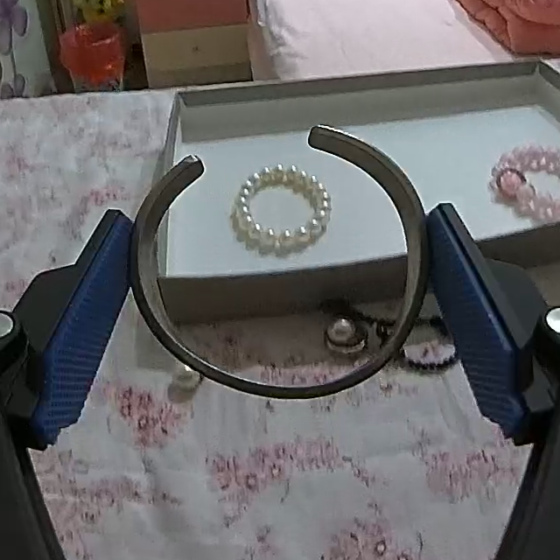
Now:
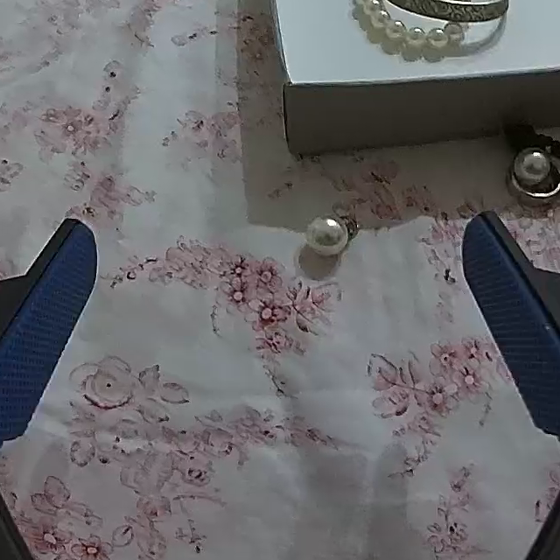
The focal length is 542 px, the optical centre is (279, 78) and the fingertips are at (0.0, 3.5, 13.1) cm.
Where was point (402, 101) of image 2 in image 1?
[245, 288]
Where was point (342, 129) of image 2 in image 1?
[204, 307]
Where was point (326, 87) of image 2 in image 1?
[188, 279]
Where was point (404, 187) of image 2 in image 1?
[246, 346]
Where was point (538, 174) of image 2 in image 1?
[344, 336]
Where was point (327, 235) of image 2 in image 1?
[184, 376]
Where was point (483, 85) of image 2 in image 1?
[306, 275]
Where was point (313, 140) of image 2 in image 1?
[184, 313]
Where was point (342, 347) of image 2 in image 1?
[189, 445]
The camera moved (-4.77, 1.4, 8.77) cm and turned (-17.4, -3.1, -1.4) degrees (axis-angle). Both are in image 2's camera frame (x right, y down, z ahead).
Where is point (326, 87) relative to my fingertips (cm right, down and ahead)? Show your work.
Same point in image 1: (188, 279)
Lens distortion: too large to triangulate
Depth by eye ≈ 17.1 cm
Right of the camera = (x − centre x) × depth ÷ focal length = (326 − 279) × 17.1 ÷ 542 = 1.5 cm
Down from the camera = (y − centre y) × depth ÷ focal length = (87 − 78) × 17.1 ÷ 542 = 0.3 cm
Offset = (right, down, depth) − fingertips = (1.5, 0.3, 17.1) − (0.0, 3.5, 13.1) = (1.5, -3.2, 4.0) cm
Between the fingers? no
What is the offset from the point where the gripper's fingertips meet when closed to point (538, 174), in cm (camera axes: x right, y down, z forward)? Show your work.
Same point in image 1: (344, 336)
Lens distortion: too large to triangulate
Depth by eye ≈ 17.0 cm
Right of the camera ≈ 9.0 cm
Down from the camera ≈ 3.3 cm
Offset = (right, down, depth) − fingertips = (9.0, 3.3, 17.0) − (0.0, 3.5, 13.1) = (9.0, -0.2, 3.9) cm
Between the fingers? no
